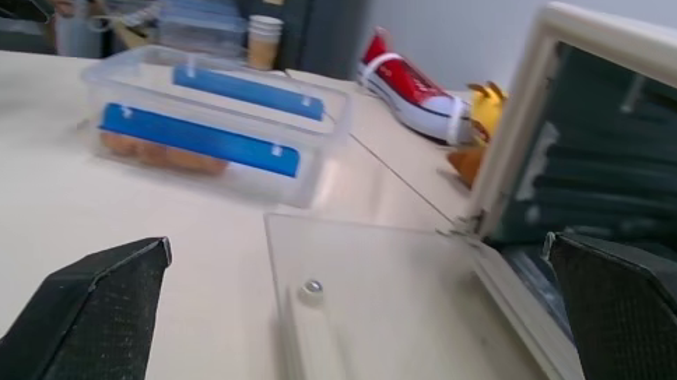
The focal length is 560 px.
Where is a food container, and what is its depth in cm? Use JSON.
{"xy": [207, 119], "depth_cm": 41.2}
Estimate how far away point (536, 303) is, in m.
0.325
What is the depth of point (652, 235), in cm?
42.5
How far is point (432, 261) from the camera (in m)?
0.404
